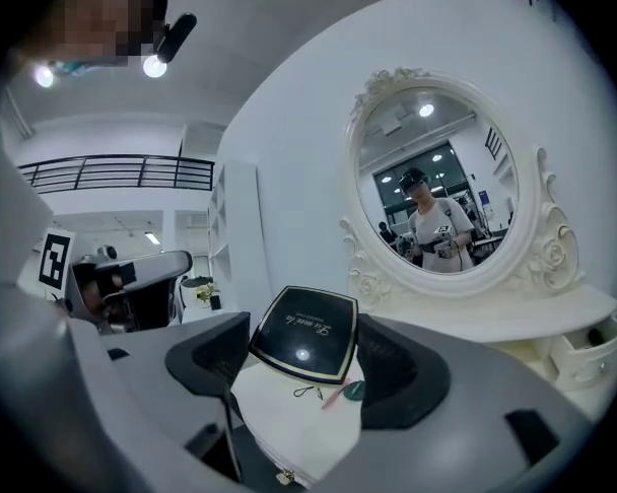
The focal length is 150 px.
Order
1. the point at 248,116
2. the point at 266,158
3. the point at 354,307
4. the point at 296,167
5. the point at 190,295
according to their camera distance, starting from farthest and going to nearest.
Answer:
the point at 190,295, the point at 248,116, the point at 266,158, the point at 296,167, the point at 354,307

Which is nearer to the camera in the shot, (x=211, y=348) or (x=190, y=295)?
(x=211, y=348)

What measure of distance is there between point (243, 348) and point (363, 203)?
0.513 meters

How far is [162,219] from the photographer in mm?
2031

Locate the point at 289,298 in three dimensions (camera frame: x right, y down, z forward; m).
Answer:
(-0.013, 0.036, 0.103)

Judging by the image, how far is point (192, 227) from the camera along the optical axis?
3192mm

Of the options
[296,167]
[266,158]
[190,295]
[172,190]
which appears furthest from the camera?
[172,190]

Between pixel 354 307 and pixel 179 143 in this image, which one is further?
pixel 179 143

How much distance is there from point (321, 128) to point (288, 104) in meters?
0.442

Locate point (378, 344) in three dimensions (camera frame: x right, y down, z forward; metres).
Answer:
(0.033, 0.047, 0.064)

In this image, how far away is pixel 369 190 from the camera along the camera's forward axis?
0.475 metres

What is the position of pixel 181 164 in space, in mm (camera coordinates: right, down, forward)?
(-2778, -1755, 2484)

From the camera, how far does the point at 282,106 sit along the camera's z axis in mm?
800

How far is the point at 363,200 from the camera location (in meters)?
0.489

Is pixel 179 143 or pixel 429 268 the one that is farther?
pixel 179 143

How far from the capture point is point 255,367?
0.379 m

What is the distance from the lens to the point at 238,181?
999 mm

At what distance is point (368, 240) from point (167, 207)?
127.89 inches

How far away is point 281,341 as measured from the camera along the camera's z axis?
8.1 centimetres

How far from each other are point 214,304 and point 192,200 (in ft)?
7.705

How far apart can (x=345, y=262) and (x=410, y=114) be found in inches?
21.84

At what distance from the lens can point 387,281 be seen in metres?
0.417

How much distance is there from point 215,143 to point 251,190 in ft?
12.952
